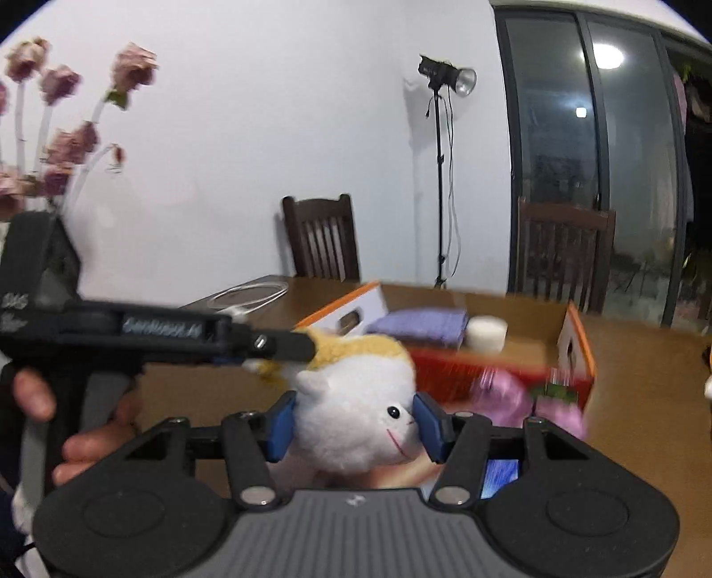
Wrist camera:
Q1. For point (543, 70) and point (223, 274), how much farther from the camera is the first (metres)?
A1. 0.478 m

Q2. Check if point (325, 171) is closer to camera than point (179, 146). Yes or no?
A2. No

Q3. Of point (505, 161) and point (320, 405), which lies nearer to the camera?
A3. Point (320, 405)

Q4. Range to point (443, 74) (metres)?
A4. 1.332 m

